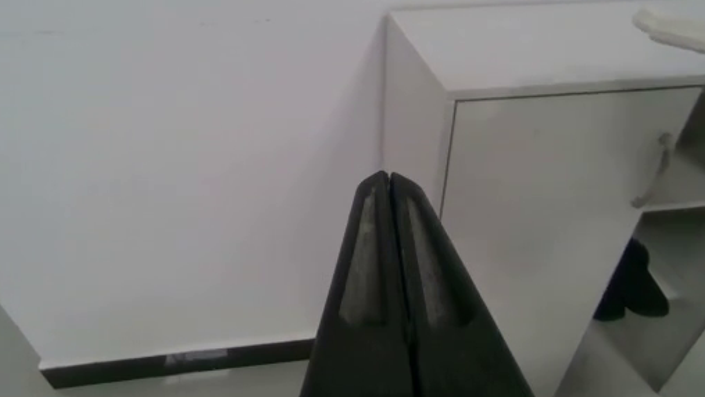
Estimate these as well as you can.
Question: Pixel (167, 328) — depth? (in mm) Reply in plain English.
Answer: Its depth is about 926 mm.

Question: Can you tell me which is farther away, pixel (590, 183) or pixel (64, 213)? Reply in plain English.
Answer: It would be pixel (64, 213).

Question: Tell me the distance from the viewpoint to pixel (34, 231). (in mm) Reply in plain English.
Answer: Depth: 741 mm.

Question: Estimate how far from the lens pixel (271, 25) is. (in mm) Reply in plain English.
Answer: It's 596 mm away.

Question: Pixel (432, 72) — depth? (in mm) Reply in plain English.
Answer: It's roughly 433 mm from the lens.

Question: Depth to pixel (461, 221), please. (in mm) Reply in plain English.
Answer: Pixel (461, 221) sits about 484 mm away.

